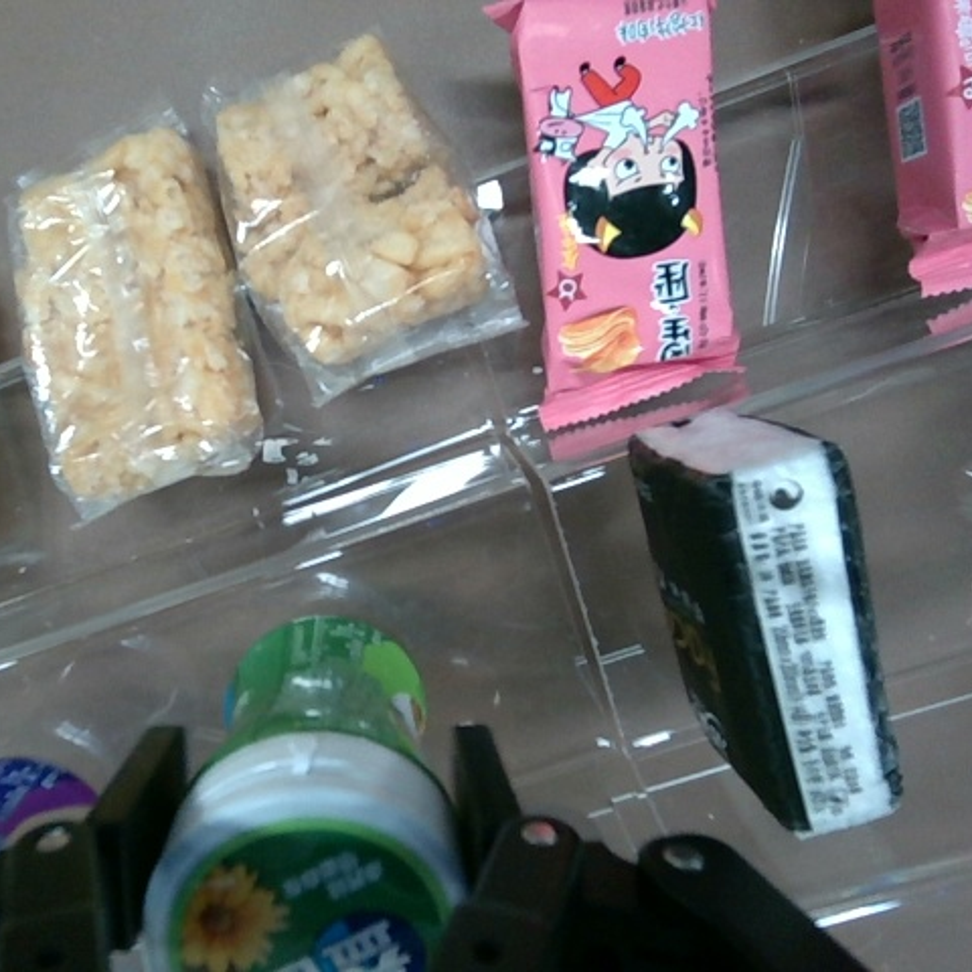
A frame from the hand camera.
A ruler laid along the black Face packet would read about 0.09 m.
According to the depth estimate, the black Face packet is 0.14 m from the camera.
